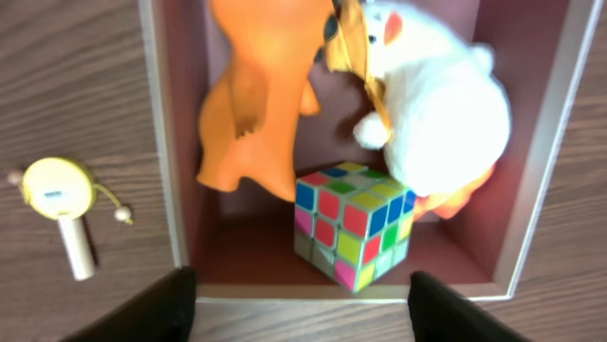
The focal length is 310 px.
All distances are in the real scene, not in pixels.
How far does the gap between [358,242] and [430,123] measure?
74 mm

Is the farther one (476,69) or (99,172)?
(99,172)

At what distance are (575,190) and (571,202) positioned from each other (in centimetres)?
1.1

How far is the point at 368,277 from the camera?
184 mm

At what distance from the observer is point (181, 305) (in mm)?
83

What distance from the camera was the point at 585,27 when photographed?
5.29 inches

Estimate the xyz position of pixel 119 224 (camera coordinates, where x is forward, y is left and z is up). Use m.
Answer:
(0.256, 0.155, -0.044)

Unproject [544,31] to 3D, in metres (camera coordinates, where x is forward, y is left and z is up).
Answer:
(0.154, -0.121, 0.071)

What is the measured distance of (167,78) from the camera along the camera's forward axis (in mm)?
139

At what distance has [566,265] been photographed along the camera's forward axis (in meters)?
0.28

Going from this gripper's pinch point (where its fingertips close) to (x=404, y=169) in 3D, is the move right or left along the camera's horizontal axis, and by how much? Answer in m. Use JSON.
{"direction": "right", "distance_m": 0.059}

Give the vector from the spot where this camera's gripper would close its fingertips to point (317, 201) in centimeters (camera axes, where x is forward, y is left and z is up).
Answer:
(9.2, -0.8, 1.6)

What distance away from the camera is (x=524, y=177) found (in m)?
0.17

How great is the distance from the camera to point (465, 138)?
0.17m

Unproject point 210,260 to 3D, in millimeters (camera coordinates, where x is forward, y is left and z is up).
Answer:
(204, 63, -59)

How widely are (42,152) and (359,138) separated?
24.0 cm

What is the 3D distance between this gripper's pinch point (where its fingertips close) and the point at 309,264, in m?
0.11

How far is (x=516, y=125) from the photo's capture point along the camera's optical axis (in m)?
0.17

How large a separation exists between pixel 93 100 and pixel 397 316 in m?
0.32

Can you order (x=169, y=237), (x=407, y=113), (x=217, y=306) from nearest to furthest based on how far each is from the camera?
1. (x=407, y=113)
2. (x=169, y=237)
3. (x=217, y=306)

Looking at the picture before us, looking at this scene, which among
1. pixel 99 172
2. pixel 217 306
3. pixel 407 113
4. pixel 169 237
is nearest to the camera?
pixel 407 113

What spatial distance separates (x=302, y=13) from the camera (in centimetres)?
15.5

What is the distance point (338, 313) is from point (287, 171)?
0.585ft

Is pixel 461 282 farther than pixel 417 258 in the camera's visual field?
No

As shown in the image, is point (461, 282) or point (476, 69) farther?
point (461, 282)

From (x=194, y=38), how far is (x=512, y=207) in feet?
0.69

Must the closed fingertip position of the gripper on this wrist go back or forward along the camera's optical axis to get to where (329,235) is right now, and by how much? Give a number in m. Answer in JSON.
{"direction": "forward", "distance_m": 0.090}
